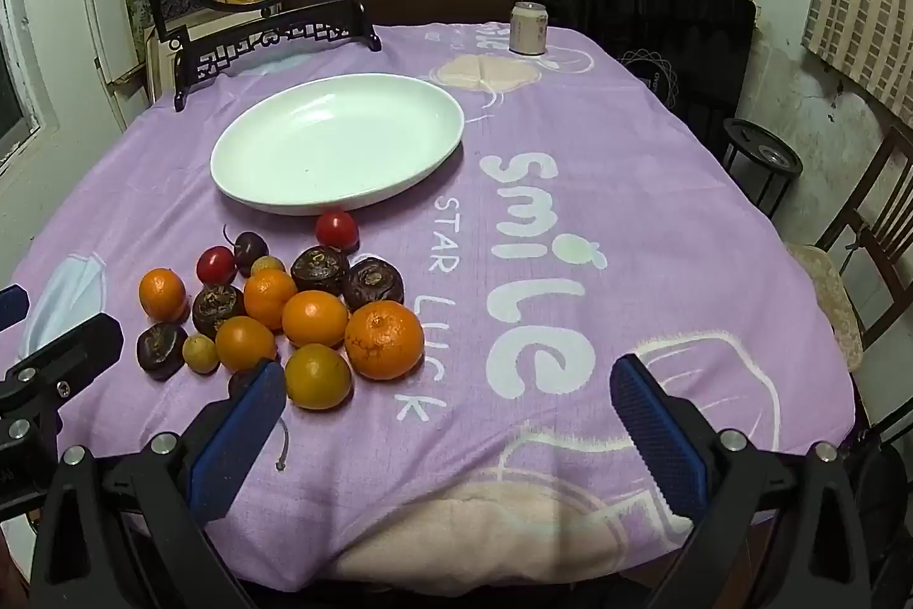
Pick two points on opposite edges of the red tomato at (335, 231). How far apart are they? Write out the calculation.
Real span ~ 3.2 cm
Endpoints: (315, 231), (358, 231)
Apparent span = 358 - 315 = 43 px
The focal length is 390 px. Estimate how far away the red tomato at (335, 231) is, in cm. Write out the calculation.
Distance = focal length * real span / apparent span = 390 * 3.2 / 43 = 29.0 cm
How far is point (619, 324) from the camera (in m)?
0.232
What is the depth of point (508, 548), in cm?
14.0
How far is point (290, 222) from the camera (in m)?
0.305
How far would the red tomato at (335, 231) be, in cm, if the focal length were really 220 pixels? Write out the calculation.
Distance = focal length * real span / apparent span = 220 * 3.2 / 43 = 16.4 cm
